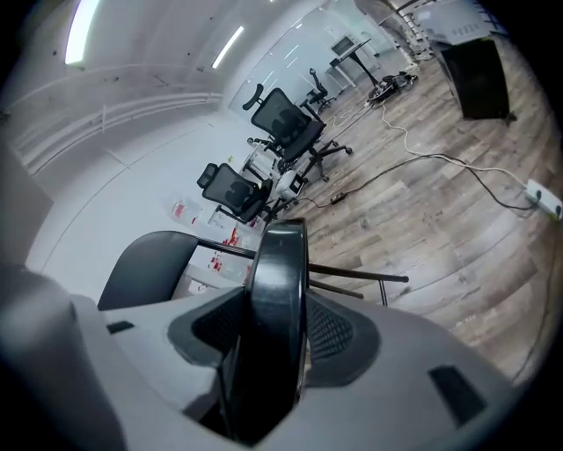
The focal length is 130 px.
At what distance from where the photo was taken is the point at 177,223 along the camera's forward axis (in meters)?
1.422

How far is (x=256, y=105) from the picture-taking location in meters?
3.443

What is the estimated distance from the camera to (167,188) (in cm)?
148.1

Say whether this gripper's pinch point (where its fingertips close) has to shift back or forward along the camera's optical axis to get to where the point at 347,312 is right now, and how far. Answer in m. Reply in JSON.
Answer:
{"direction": "back", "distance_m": 0.043}

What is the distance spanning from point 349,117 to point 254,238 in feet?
7.307

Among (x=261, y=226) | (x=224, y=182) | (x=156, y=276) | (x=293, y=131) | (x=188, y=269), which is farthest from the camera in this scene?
(x=261, y=226)

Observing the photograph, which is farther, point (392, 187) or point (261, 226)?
point (261, 226)

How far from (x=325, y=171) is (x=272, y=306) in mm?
1597

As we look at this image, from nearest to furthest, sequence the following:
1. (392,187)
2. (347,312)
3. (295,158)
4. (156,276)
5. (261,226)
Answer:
(347,312), (156,276), (392,187), (295,158), (261,226)

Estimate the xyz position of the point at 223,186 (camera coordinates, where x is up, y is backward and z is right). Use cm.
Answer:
(49.6, -163.8, -66.4)

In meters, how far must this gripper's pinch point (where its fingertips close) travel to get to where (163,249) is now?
0.292

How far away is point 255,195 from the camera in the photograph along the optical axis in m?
1.403

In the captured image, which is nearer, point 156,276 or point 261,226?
point 156,276

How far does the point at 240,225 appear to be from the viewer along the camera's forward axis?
167.4cm

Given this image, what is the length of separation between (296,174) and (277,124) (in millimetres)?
667

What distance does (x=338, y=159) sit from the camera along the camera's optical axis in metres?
1.308

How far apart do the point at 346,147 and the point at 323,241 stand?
3.335 feet

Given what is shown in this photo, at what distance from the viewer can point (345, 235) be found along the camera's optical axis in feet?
2.679

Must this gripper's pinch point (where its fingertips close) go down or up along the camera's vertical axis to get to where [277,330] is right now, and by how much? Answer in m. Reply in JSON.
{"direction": "down", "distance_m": 0.026}

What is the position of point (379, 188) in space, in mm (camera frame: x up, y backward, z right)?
(245, -744, 713)

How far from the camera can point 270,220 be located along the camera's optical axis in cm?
166.2

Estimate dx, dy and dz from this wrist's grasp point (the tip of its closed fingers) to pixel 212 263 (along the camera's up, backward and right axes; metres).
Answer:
(-0.380, -1.251, -0.669)

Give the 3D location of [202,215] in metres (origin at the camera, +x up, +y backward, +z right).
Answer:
(0.102, -1.394, -0.801)

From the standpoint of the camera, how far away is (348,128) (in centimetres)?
143.2

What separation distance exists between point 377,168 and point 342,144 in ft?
2.567

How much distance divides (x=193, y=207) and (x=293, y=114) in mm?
1571
